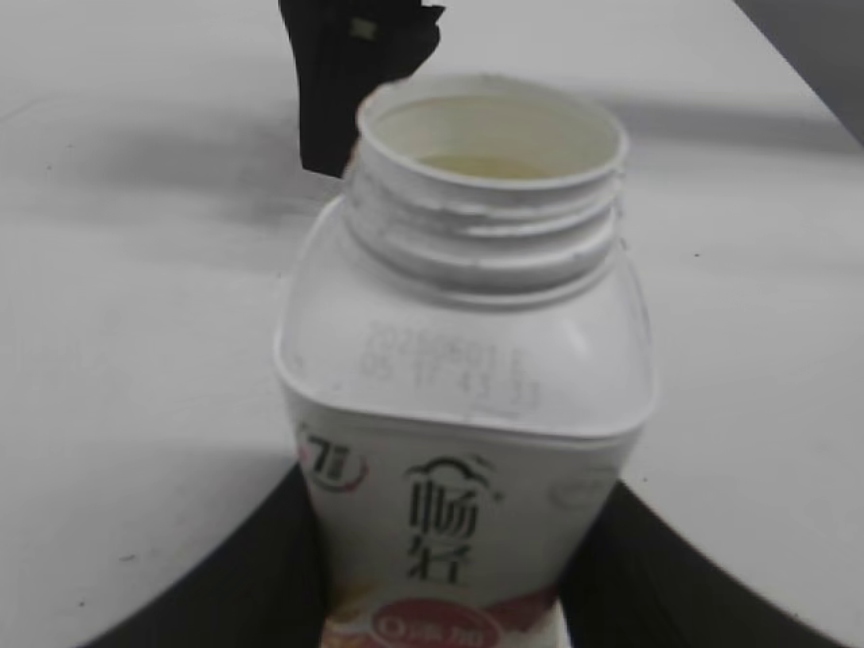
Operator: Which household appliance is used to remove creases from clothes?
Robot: An iron
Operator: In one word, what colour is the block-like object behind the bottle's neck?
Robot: Black
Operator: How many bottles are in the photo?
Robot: Just one
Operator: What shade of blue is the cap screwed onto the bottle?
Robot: There's no cap; the bottle is open
